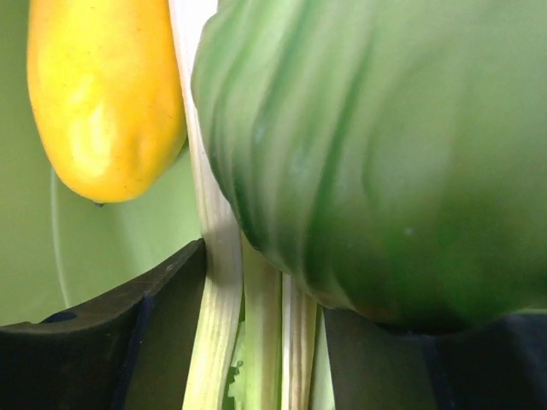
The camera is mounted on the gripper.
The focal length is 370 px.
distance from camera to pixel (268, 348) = 14.0 cm
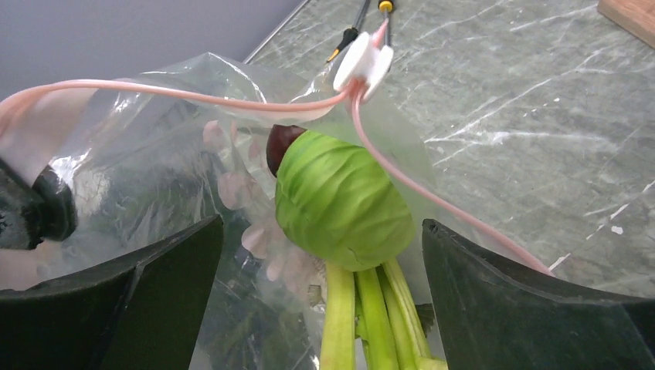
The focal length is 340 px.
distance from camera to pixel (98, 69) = 51.2 cm
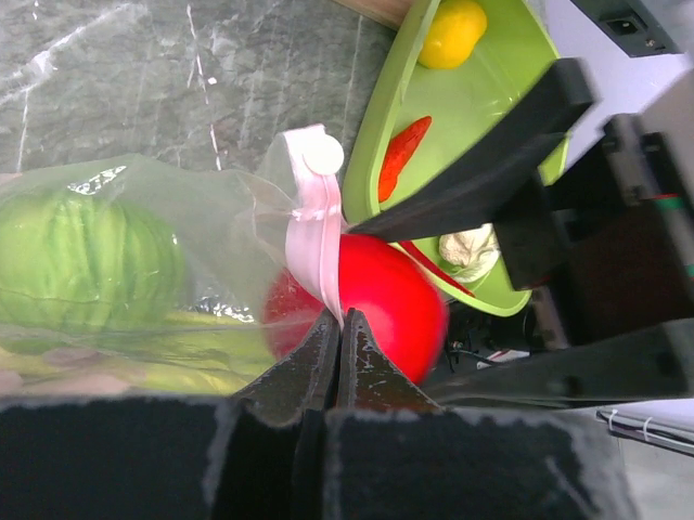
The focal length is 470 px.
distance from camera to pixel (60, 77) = 33.7 cm
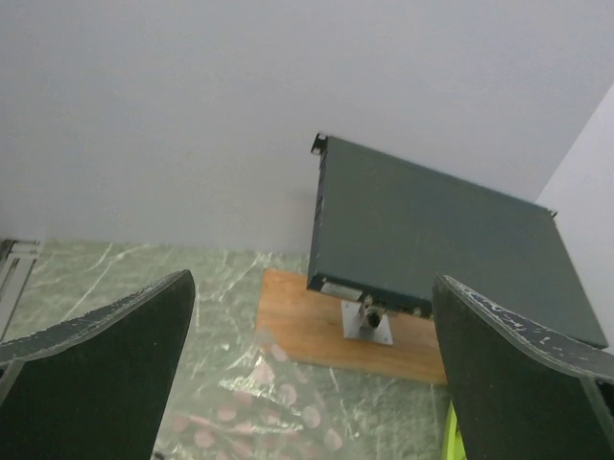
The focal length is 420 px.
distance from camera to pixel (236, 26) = 66.8 cm
